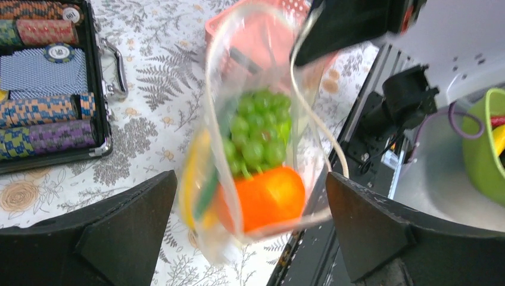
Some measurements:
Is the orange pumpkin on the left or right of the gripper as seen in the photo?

right

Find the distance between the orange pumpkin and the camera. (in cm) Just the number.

19.8

